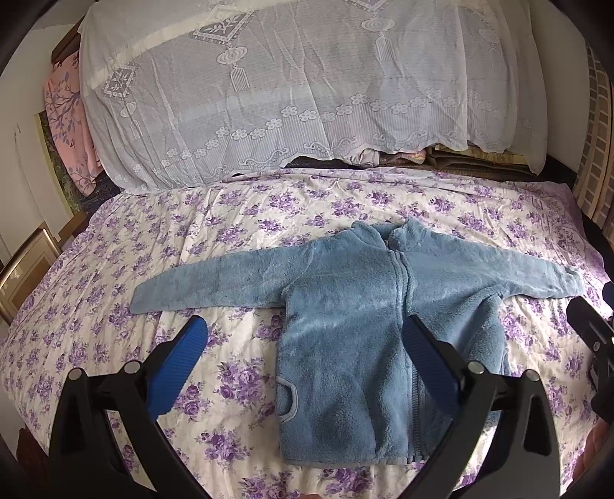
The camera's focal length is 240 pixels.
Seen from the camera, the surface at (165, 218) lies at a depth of 62.2 centimeters.
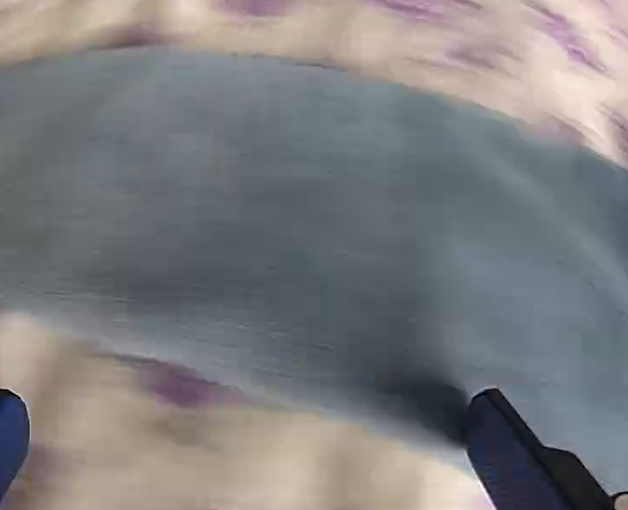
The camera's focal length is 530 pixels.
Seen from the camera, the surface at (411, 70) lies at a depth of 20.3 centimeters.
